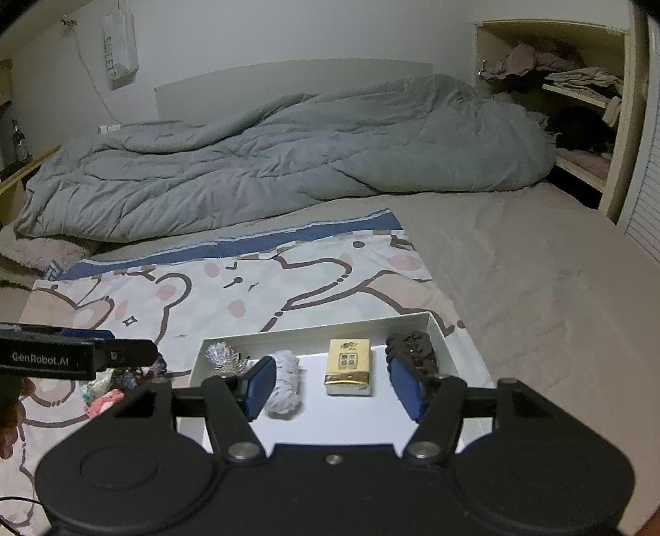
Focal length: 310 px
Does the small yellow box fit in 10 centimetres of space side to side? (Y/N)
Y.
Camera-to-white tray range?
Roughly 34.2 centimetres.
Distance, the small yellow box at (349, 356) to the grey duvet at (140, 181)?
Roughly 81.1 centimetres.
